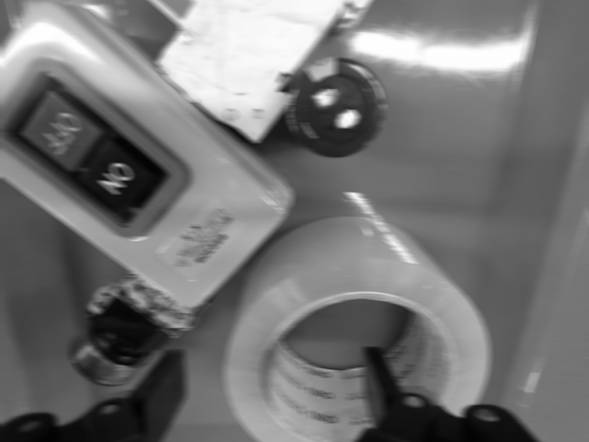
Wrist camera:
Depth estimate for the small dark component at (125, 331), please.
From the lens, the small dark component at (125, 331) is about 15.9 centimetres away.
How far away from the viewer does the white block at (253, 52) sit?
Judging by eye, the white block at (253, 52) is 11.9 centimetres from the camera.
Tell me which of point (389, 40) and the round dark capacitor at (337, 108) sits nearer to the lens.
For point (389, 40) versus the round dark capacitor at (337, 108), closer to the camera is the round dark capacitor at (337, 108).
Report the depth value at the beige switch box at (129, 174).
The beige switch box at (129, 174) has a depth from the camera of 11.2 centimetres.
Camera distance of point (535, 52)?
Looking through the camera, point (535, 52) is about 15.0 centimetres away.
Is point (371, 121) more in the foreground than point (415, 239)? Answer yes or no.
Yes
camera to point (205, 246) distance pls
The scene depth at point (205, 246) is 12.5 centimetres.
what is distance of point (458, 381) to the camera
The camera's distance to point (458, 381) comes out to 15.2 centimetres.
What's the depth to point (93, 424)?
From the viewpoint of this photo, point (93, 424) is 10.1 centimetres away.
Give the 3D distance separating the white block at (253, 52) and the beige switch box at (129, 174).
The actual distance between the white block at (253, 52) and the beige switch box at (129, 174) is close to 5.7 centimetres.
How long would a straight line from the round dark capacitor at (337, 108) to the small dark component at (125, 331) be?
The distance separating the round dark capacitor at (337, 108) and the small dark component at (125, 331) is roughly 13.2 centimetres.
